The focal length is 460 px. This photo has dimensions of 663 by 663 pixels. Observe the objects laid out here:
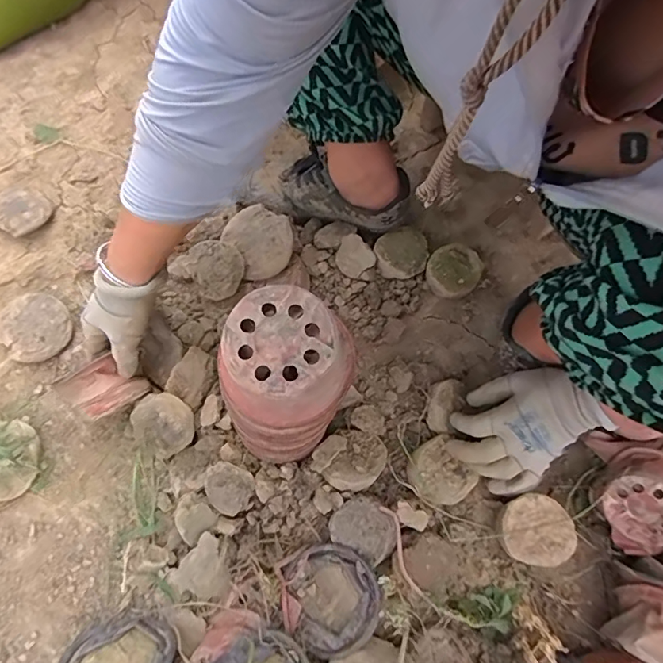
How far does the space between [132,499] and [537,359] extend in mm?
470

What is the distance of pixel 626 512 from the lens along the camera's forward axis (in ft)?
1.559

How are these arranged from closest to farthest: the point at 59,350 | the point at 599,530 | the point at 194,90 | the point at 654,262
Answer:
the point at 654,262 → the point at 194,90 → the point at 599,530 → the point at 59,350

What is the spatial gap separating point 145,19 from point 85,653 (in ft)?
2.970

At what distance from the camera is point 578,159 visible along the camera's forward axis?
225 mm

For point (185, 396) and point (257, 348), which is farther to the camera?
point (185, 396)

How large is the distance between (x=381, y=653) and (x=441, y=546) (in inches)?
4.43

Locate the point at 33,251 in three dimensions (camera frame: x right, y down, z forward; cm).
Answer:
(-40.3, -10.9, 62.8)

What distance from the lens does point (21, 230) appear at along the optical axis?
24.38 inches

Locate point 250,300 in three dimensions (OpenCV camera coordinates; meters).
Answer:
(-0.051, -0.020, 0.291)

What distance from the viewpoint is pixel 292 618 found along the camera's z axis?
0.453 m

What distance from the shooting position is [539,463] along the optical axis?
1.559ft

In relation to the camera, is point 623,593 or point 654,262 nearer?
point 654,262

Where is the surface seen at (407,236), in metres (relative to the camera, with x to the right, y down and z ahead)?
(0.099, -0.123, 0.606)

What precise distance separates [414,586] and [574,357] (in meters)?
0.295

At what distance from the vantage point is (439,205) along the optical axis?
0.668 m

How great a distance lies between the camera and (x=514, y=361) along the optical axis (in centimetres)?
51.0

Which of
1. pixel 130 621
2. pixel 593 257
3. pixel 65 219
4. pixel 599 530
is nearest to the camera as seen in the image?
pixel 593 257

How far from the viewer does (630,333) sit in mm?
233

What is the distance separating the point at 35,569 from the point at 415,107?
2.593ft

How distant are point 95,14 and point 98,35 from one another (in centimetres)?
4.8

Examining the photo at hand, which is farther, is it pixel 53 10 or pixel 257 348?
pixel 53 10

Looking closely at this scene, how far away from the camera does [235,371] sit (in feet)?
0.911
